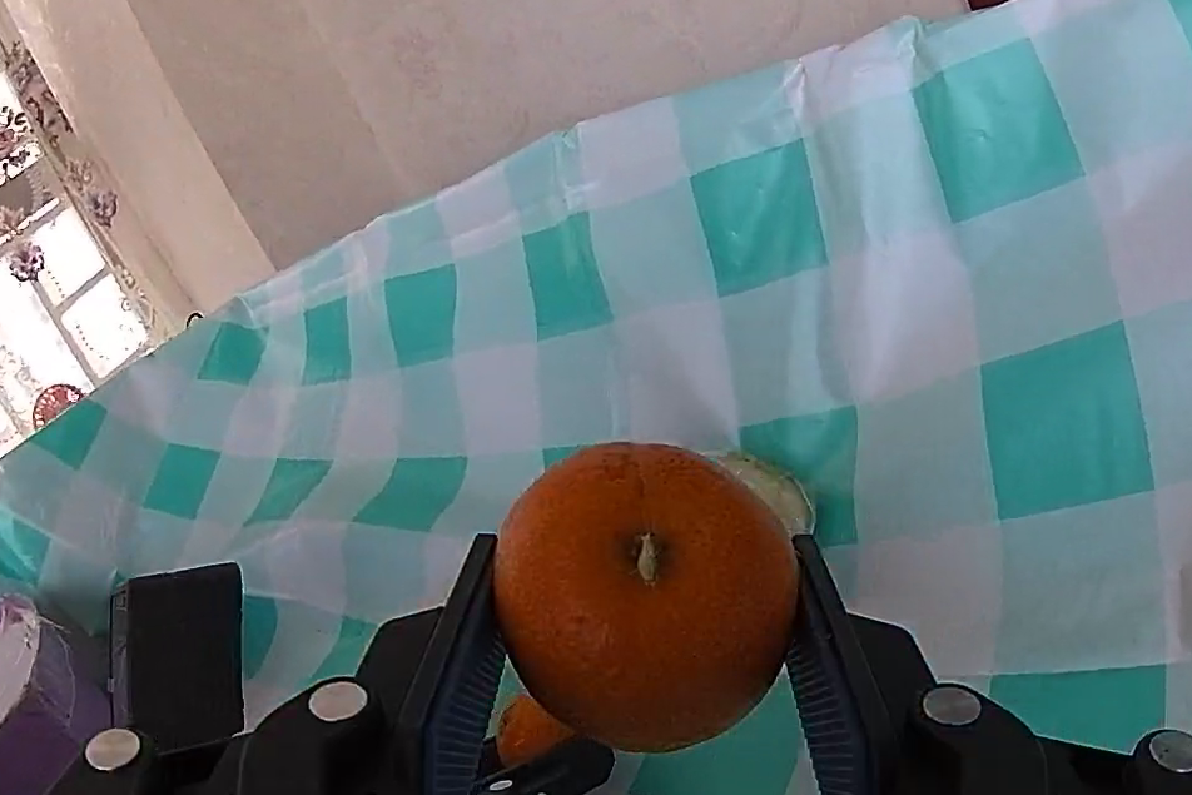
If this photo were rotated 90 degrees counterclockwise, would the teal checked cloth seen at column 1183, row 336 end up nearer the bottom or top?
top

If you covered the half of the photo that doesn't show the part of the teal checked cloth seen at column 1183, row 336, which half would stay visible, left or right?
right

